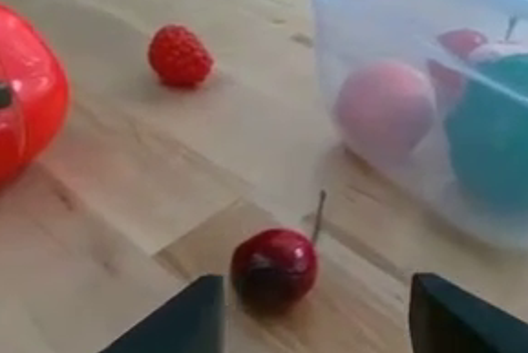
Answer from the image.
<question>Tell me how far it is between the strawberry @ [178, 55] and the cherry @ [276, 256]. [centimeters] Use a full sentence.</question>
<answer>The real-world distance between the strawberry @ [178, 55] and the cherry @ [276, 256] is approximately 12.2 centimeters.</answer>
<question>Please tell me the depth of the strawberry as seen from the camera. [centimeters] Use a full sentence.</question>
<answer>Along the camera's viewing axis, the strawberry is 24.2 centimeters out.</answer>
<question>Looking at the strawberry, how wide is it? [centimeters] Use a full sentence.</question>
<answer>Width-wise, the strawberry comes in at 2.7 centimeters.</answer>
<question>How far off is the cherry @ [276, 256] from whoever took this picture? [centimeters] Use a full sentence.</question>
<answer>The cherry @ [276, 256] lies at roughly 15.2 centimeters from the camera.</answer>
